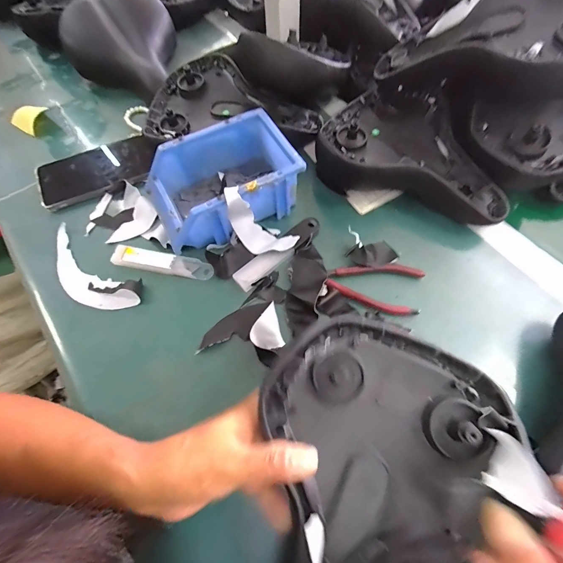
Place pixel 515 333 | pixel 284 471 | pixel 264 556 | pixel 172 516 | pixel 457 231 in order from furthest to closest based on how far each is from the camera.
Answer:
pixel 457 231 → pixel 515 333 → pixel 264 556 → pixel 172 516 → pixel 284 471

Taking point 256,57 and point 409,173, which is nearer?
point 409,173

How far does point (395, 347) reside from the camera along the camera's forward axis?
0.254 m

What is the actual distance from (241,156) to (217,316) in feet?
0.758

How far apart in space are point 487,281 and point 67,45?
815 millimetres

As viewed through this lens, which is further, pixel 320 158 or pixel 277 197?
pixel 320 158

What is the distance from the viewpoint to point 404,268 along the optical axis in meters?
0.370

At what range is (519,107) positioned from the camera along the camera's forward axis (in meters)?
0.373

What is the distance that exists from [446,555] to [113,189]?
0.517 m

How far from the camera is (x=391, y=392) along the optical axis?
9.53 inches

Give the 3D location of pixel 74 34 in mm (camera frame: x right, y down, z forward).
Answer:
(-385, -461, 580)

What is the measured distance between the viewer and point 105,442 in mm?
231

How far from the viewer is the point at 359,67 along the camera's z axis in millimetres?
520

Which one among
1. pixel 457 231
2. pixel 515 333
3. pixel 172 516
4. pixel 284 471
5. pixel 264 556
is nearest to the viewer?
pixel 284 471

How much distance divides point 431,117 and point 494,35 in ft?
0.318

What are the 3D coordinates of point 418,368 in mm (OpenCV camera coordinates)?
(109, 69, 247)

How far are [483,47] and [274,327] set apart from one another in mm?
378

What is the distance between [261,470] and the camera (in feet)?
0.647

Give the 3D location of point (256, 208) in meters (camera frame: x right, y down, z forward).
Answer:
(-0.031, -0.091, 0.385)

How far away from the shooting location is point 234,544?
0.987ft

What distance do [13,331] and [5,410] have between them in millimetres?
662

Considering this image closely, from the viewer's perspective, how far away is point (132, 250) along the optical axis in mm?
393

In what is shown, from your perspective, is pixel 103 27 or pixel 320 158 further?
pixel 103 27
